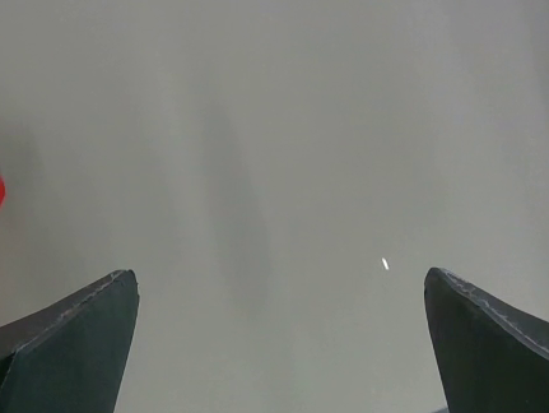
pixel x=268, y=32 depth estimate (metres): 0.36
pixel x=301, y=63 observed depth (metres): 0.37
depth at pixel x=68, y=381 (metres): 0.10
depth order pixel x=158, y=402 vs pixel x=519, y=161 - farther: pixel x=519, y=161
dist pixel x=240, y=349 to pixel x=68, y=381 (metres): 0.24
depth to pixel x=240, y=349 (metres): 0.33
